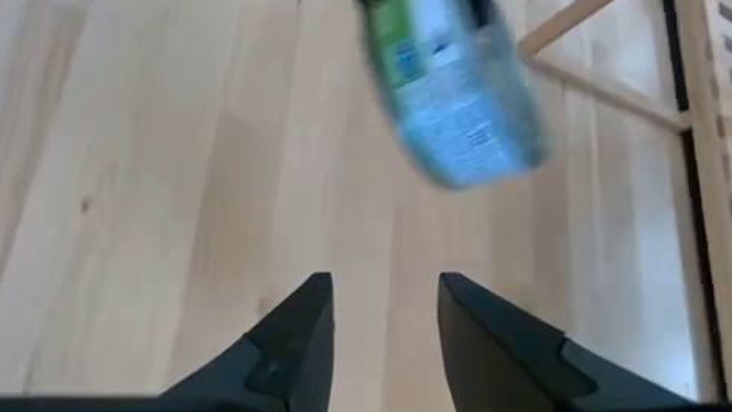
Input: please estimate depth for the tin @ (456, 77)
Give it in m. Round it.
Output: 0.15
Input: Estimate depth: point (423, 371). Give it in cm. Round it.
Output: 36
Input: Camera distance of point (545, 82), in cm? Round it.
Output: 52
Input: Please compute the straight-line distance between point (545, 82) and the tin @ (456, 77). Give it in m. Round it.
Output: 0.40
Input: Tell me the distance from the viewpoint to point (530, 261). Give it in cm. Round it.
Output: 44
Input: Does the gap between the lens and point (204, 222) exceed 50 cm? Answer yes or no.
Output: No.
